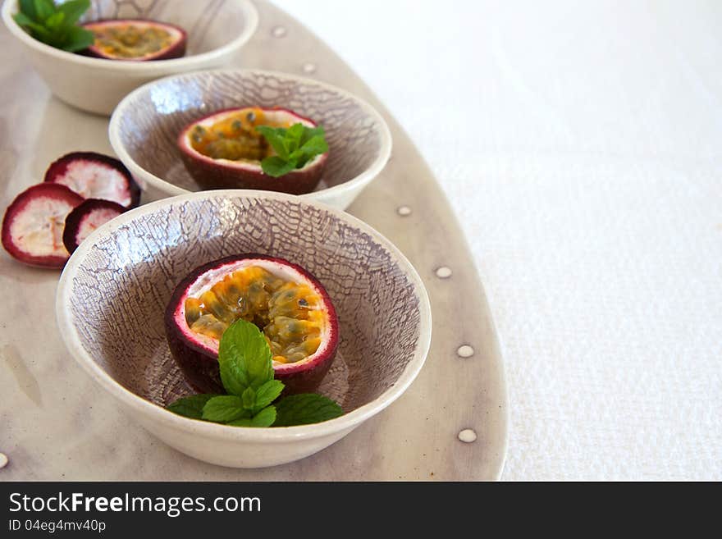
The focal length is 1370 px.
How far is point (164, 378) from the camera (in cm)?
42.9
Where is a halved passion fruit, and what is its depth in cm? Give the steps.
Position in the image: (260, 306)
Endpoints: (166, 311), (337, 327)
Apparent size = √((337 − 166)² + (327 − 311)²) = 172 px
Real size ≈ 5.3 cm
Distance = focal length × real size ÷ apparent size = 1370 × 5.3 ÷ 172 = 42.2 cm
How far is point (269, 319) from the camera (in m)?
0.42
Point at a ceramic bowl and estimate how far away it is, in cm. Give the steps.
Position in the image: (211, 232)
Endpoints: (57, 301), (427, 324)
Apparent size = √((427 − 57)² + (324 − 301)²) = 371 px
Real size ≈ 11.7 cm
Distance = focal length × real size ÷ apparent size = 1370 × 11.7 ÷ 371 = 43.2 cm
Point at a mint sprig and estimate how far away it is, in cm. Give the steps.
Position in the image: (253, 389)
Endpoints: (178, 399), (340, 415)
Apparent size = √((340 − 178)² + (415 − 399)²) = 163 px
Real size ≈ 4.7 cm
Distance = focal length × real size ÷ apparent size = 1370 × 4.7 ÷ 163 = 39.5 cm
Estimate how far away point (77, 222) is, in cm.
46.6
